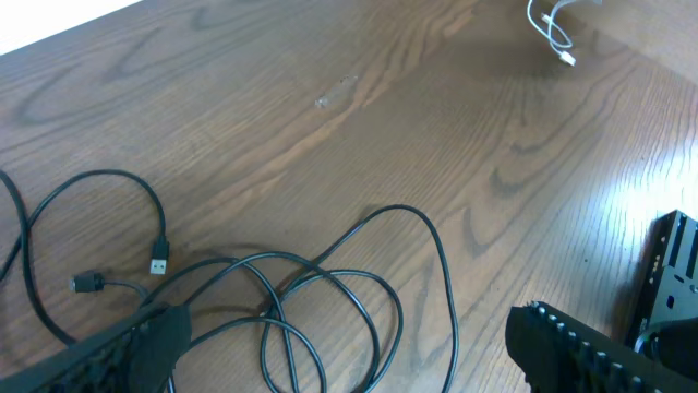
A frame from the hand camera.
> Along the tool's pointing axis, how far past the tip is the plug seen at (160, 247)? No need to be exact.
0.20 metres
> Tell me the sideways offset of the plug seen at (160, 247) relative to the end effector. No need to be exact.
left 0.18 metres
